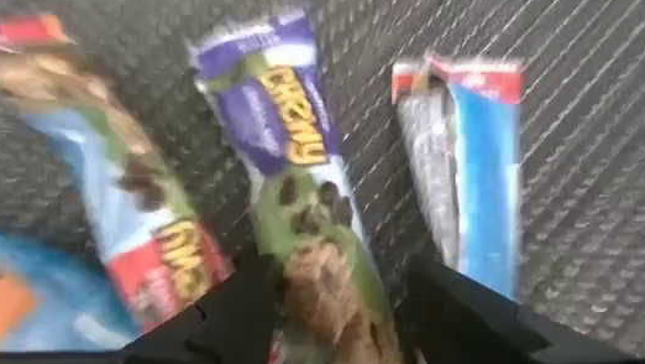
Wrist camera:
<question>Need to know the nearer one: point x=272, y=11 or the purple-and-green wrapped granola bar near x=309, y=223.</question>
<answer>The purple-and-green wrapped granola bar near x=309, y=223 is closer.</answer>
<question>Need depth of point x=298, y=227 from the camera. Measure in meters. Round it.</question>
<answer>Depth: 0.11 meters.</answer>
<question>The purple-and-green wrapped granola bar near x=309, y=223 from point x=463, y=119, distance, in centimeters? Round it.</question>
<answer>Approximately 5 centimeters.</answer>
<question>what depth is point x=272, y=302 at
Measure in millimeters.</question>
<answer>About 96 millimeters from the camera.</answer>
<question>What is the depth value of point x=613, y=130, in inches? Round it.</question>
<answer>Roughly 6 inches from the viewpoint.</answer>
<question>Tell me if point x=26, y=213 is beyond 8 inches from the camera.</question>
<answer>Nope</answer>
